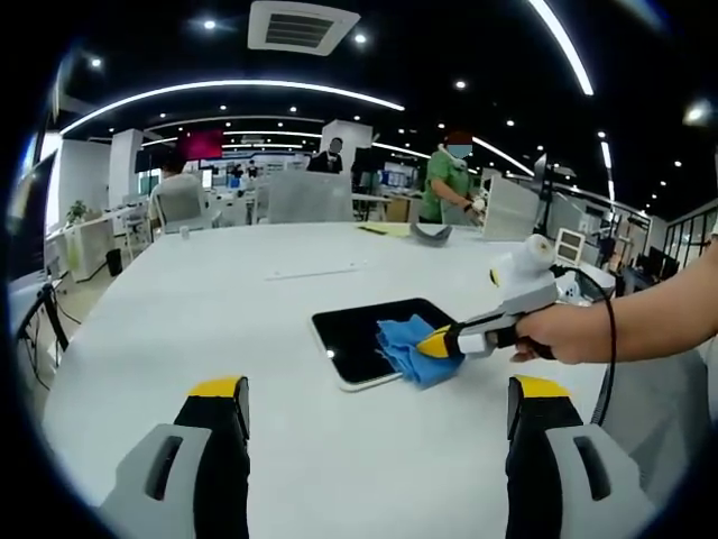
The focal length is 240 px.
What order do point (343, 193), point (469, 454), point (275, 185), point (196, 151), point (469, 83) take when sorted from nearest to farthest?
point (469, 454) < point (275, 185) < point (343, 193) < point (196, 151) < point (469, 83)

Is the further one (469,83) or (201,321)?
(469,83)

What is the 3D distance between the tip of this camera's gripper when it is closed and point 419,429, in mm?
142

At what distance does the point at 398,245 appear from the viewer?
0.868 meters

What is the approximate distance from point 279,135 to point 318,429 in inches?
281.15

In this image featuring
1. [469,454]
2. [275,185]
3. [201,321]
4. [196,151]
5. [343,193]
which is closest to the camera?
[469,454]

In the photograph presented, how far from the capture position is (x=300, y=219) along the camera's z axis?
1.103 meters

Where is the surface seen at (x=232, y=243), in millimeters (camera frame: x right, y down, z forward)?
(-471, -107, 700)

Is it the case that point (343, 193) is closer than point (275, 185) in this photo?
No

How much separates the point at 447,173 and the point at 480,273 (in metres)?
1.108

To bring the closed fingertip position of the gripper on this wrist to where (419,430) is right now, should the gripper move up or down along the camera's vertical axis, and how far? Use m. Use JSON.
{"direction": "down", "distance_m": 0.107}

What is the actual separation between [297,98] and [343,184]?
4.571m

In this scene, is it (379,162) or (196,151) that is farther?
(379,162)

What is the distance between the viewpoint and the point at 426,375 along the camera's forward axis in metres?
0.259

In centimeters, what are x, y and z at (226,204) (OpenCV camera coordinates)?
(-153.3, -73.1, 207.8)

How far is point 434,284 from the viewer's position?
561 millimetres

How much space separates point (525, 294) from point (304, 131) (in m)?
7.070

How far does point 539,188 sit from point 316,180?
1857mm

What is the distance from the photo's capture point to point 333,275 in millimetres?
546

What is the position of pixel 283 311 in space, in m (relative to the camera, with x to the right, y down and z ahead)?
(-0.150, 0.062, 0.380)

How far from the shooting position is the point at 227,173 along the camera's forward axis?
17.213 ft

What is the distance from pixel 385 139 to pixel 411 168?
1.077 m

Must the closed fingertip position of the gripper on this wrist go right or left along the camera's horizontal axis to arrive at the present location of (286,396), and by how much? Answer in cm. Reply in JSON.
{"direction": "left", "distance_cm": 9.1}

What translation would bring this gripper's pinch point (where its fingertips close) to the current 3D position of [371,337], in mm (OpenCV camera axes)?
(2, 41, 216)

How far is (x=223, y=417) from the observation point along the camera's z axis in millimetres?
64

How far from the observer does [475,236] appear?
4.225 ft

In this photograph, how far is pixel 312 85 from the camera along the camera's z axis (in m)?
3.158
